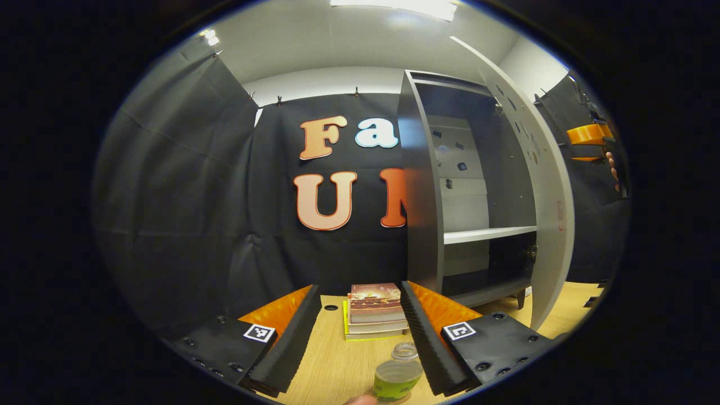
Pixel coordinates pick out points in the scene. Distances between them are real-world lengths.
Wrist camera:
As the crow flies, the point at 434,179 to the point at 358,275 is 62.9 cm.
Seen from the camera, of the point at 434,179 and the point at 327,156 the further one is the point at 327,156.
Straight-line distance, the point at 327,156 to the point at 507,259: 95.6 cm.
The point at 349,340 sits 39.3 cm from the camera.
